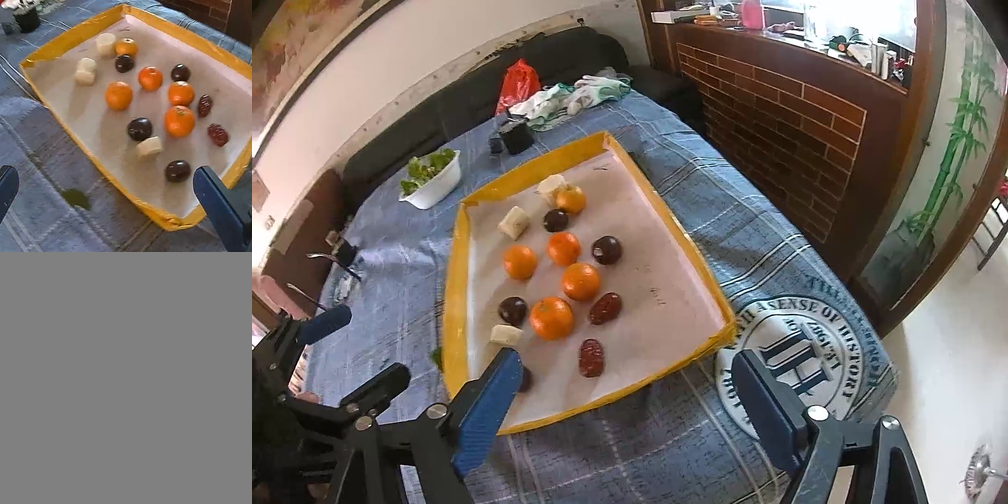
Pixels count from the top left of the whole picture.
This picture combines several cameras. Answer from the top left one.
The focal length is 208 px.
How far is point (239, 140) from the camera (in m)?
0.220
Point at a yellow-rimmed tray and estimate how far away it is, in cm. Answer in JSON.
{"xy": [73, 32], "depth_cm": 34.5}
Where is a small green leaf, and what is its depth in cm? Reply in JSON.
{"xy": [78, 198], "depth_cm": 21.2}
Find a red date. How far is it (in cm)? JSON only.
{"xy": [218, 134], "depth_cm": 21.7}
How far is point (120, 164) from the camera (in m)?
0.231
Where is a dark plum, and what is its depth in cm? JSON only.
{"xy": [140, 128], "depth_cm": 23.2}
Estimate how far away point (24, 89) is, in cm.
33.2
